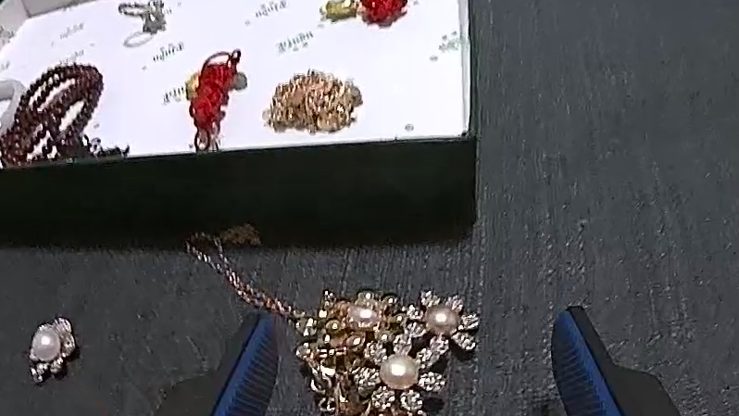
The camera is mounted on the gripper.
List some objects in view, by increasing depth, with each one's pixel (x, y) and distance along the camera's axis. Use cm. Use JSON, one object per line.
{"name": "silver brooch", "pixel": [53, 346], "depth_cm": 15.2}
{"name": "red bead jewelry", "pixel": [216, 79], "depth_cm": 23.1}

